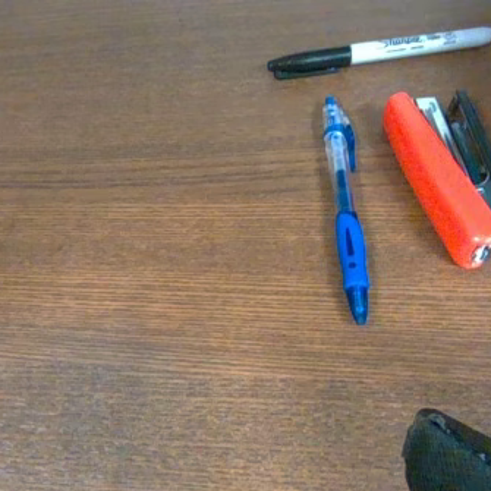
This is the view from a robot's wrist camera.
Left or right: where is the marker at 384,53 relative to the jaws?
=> right
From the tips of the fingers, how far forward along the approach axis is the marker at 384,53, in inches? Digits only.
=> 9.8
